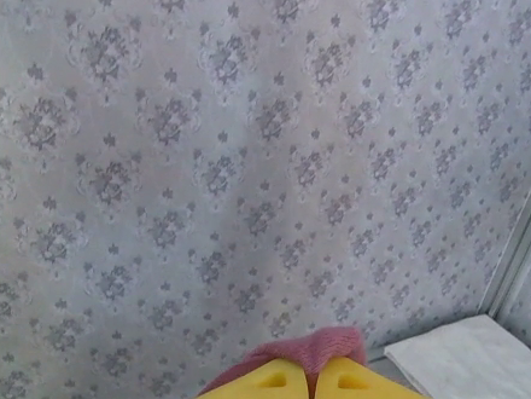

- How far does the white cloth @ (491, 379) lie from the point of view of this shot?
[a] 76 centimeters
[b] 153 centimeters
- [a]
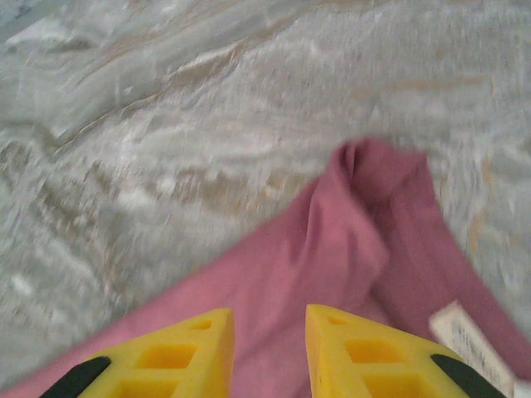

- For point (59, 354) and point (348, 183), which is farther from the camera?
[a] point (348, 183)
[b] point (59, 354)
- [b]
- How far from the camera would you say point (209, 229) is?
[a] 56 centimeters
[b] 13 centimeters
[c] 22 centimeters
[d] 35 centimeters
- [c]
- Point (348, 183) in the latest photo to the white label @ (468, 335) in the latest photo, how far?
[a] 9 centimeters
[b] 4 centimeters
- [a]
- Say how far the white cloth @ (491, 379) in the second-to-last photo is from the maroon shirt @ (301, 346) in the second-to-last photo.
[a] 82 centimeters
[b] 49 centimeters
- [a]
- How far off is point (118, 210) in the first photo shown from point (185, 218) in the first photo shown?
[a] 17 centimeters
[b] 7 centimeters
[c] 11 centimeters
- [b]
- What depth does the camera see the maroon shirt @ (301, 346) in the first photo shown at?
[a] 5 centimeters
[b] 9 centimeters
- [b]
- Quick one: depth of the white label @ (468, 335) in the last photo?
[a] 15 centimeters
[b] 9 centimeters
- [a]
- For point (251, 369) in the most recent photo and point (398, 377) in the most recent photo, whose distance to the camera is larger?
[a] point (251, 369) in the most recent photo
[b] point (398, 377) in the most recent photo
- [a]
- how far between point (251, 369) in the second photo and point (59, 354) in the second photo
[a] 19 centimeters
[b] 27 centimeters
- [a]
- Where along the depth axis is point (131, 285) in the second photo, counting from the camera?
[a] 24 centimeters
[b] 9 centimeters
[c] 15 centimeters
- [a]
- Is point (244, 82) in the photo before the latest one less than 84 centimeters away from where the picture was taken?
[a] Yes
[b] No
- [a]
